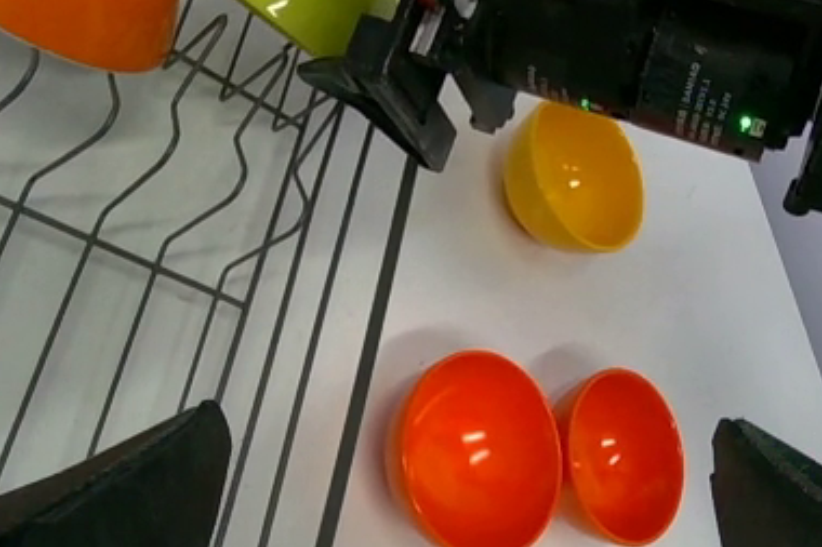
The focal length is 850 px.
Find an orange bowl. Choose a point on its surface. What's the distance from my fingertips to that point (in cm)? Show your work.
Where the fingertips would meet: at (467, 432), depth ≈ 14.9 cm
Orange bowl: at (472, 446), depth ≈ 49.3 cm
Forward = object depth − fingertip depth = 49.3 − 14.9 = 34.4 cm
Right of the fingertips ≈ -1.0 cm
Down from the fingertips ≈ 4.9 cm
Total distance = √(forward² + right² + down²) = √(34.4² + (-1.0)² + 4.9²) = 34.8 cm
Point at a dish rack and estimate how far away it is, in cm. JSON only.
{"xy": [63, 251], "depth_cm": 37.9}
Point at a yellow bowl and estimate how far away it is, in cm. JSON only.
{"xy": [574, 180], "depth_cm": 61.2}
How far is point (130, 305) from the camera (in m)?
0.394
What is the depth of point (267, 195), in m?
0.457
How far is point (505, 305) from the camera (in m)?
0.564
